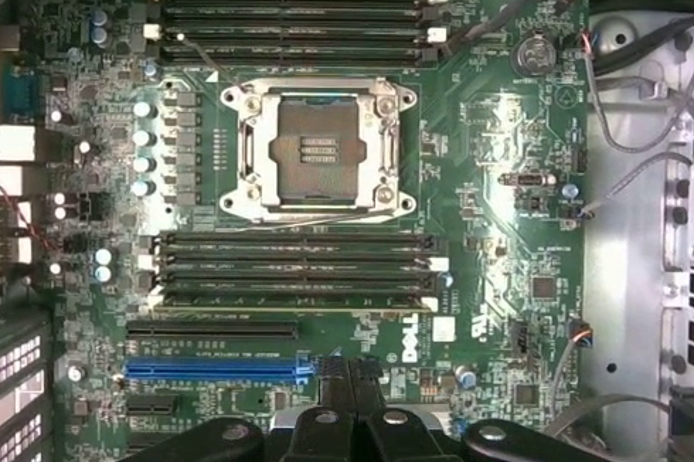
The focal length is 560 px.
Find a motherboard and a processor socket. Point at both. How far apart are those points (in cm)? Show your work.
Motherboard: at (288, 186), depth ≈ 29.5 cm
Processor socket: at (316, 136), depth ≈ 29.4 cm
Offset in the image plane ≈ 3.0 cm
Depth offset = 29.5 - 29.4 = 0.1 cm
Total distance = √(offset in the image plane² + depth offset²) = √(3.0² + 0.1²) = 3.0 cm
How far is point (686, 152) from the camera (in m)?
0.31
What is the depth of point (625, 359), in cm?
31.9
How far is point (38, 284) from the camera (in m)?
0.30
